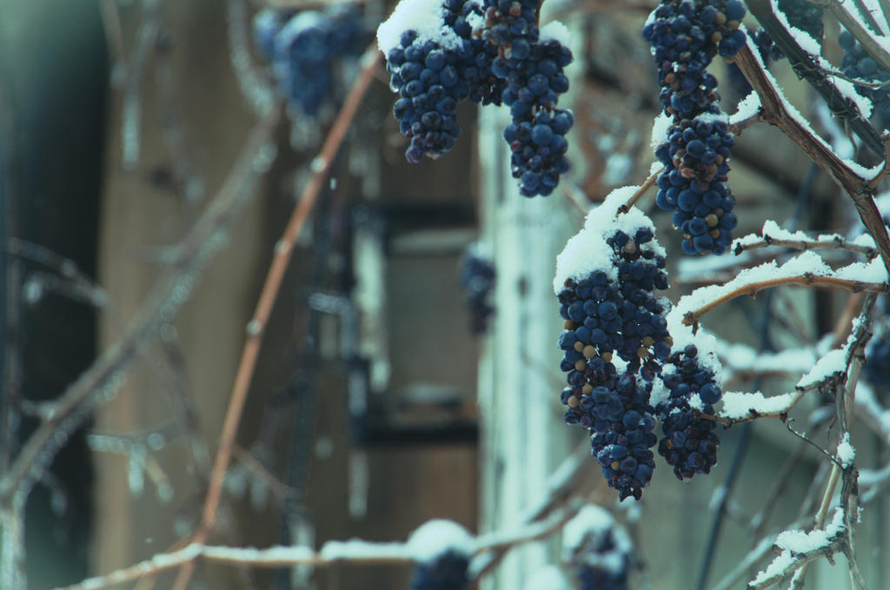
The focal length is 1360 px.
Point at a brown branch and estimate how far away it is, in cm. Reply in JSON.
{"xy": [784, 281], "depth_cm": 85.2}
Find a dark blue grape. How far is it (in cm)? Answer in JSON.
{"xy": [628, 339], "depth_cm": 80.2}
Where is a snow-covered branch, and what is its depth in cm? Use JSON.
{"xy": [802, 241], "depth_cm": 84.7}
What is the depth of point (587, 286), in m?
0.808
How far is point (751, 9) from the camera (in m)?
0.784
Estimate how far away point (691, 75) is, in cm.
77.5
